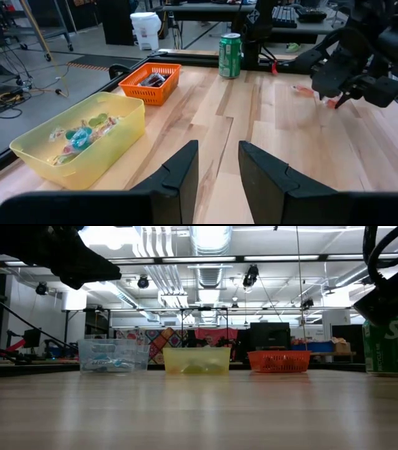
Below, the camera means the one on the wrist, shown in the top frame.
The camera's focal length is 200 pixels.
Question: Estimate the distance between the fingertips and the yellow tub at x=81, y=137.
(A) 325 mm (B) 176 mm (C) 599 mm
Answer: (A)

